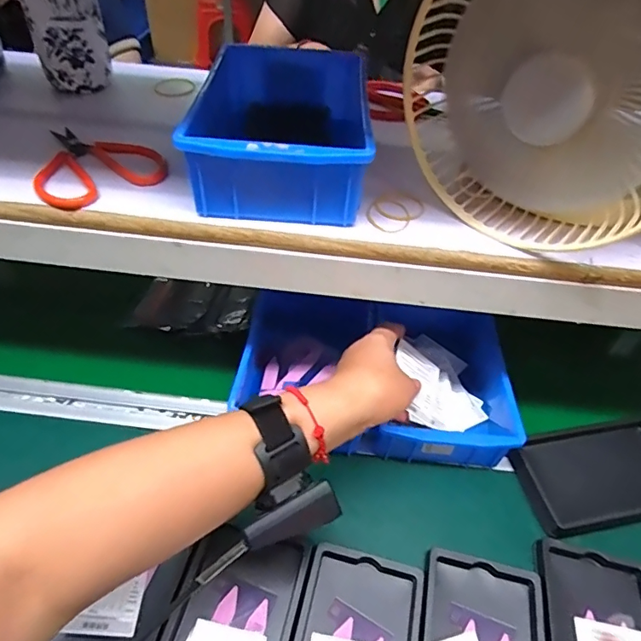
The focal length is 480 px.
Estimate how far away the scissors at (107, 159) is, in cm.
39.5
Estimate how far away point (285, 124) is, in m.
0.358
